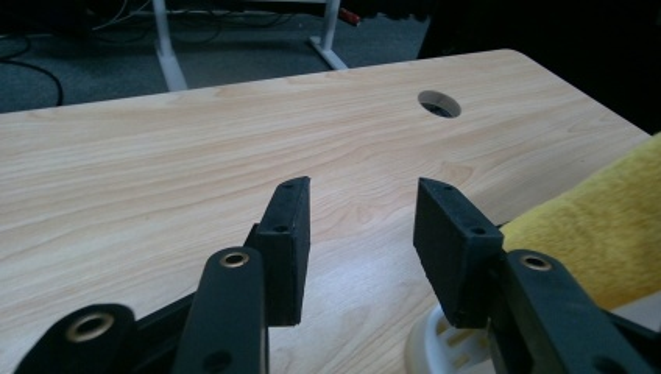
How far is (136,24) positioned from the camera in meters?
1.526

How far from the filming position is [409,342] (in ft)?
0.603

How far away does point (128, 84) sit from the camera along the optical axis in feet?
4.061

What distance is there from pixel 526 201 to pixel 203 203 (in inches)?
10.29

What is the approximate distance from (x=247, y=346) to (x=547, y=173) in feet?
1.166

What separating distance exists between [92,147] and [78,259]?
9.1 cm

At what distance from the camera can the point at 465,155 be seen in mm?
318

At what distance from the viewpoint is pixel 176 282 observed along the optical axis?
186 mm

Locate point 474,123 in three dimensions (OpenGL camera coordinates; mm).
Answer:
(152, 67, -358)

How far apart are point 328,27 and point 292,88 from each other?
140.8cm

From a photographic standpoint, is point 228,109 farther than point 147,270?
Yes

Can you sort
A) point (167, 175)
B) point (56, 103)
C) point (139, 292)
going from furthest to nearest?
1. point (56, 103)
2. point (167, 175)
3. point (139, 292)

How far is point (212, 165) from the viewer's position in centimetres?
24.7

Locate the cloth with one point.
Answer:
(599, 226)

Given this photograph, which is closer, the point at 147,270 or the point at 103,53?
the point at 147,270

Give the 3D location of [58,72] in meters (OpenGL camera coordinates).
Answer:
(-0.979, 0.414, -1.206)

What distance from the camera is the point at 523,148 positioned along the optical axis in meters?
0.344

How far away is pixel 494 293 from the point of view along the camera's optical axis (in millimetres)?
72
